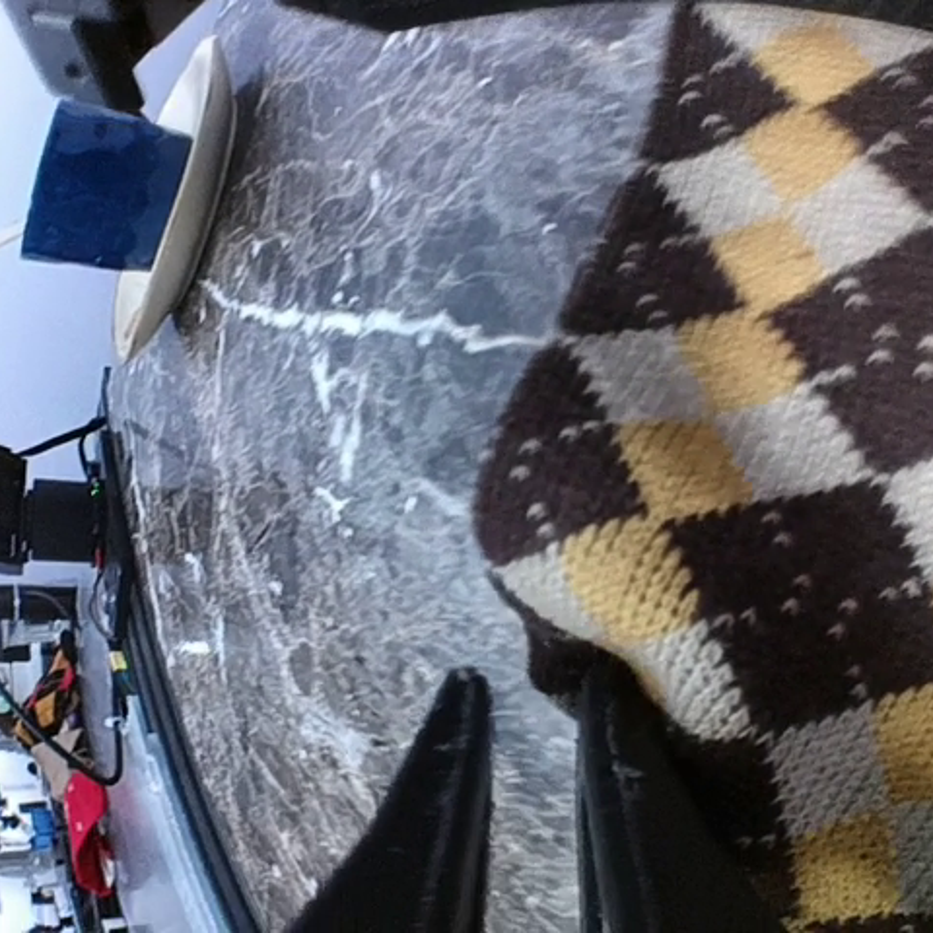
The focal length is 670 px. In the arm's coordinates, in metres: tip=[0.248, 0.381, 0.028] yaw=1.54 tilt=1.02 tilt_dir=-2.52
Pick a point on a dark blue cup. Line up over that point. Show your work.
Dark blue cup: pixel (111, 166)
Spot straight below the gripper: (638, 682)
Gap right in the picture ≈ -0.258 m
Gap up in the picture ≈ 0.204 m
Picture right, in the arm's axes = (cos(yaw), sin(yaw)) = (cos(1.54), sin(1.54)) = (0.031, 1.000)
Picture up, in the arm's axes = (-sin(yaw), cos(yaw)) = (-1.000, 0.031)
Move = gap right · picture right + gap up · picture up = -0.258 · (0.031, 1.000) + 0.204 · (-1.000, 0.031) = (-0.212, -0.252) m
Goal = tip + move = (0.248, 0.381) + (-0.212, -0.252) = (0.036, 0.129) m
Distance to move = √((-0.212)² + (-0.252)²) = 0.329 m
Already lined up (within 0.02 m)? 0.329 ≥ 0.02, so no
